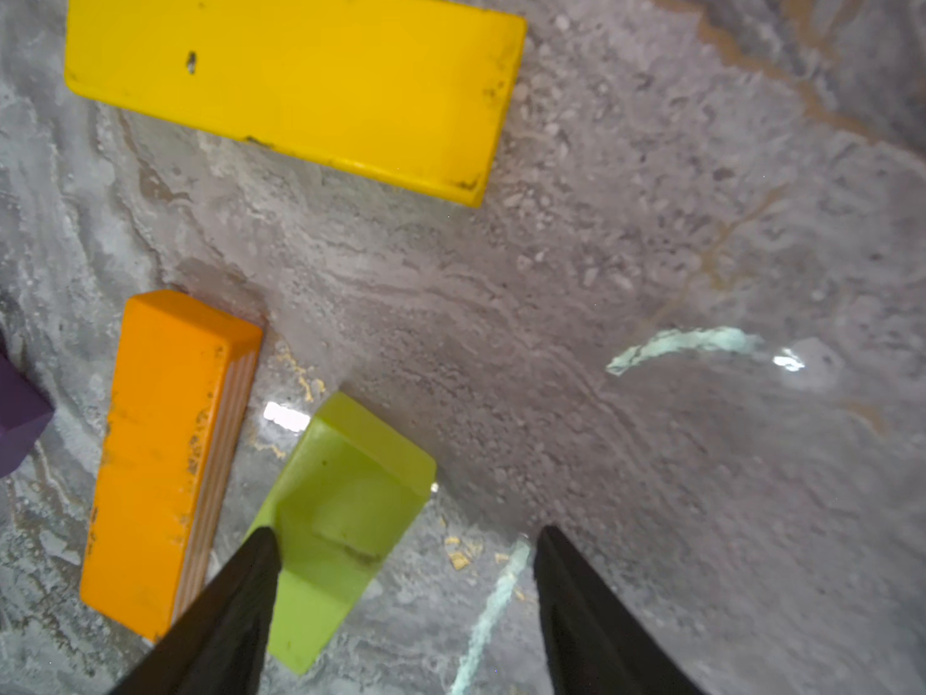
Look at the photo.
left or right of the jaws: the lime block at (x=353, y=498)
left
